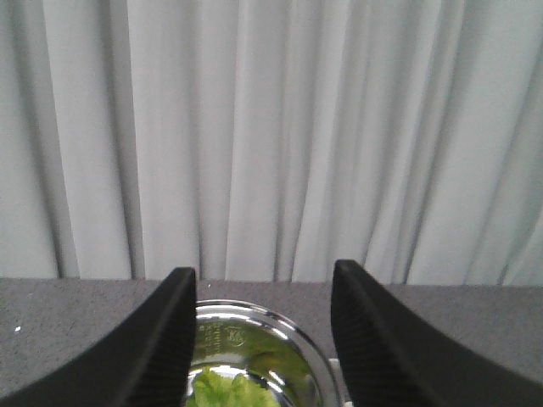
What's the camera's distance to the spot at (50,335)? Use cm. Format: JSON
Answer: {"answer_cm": 63.0}
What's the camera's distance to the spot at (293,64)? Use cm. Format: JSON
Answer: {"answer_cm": 62.3}
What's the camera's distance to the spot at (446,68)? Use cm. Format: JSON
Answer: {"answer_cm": 61.1}
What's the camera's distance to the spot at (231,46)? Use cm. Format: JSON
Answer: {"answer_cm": 59.6}
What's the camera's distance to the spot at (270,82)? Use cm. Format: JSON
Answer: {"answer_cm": 61.8}
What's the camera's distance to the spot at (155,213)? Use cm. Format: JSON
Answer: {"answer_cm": 69.2}
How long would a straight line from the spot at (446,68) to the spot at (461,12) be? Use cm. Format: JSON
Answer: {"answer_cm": 7.5}
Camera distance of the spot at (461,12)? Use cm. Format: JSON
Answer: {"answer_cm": 57.9}
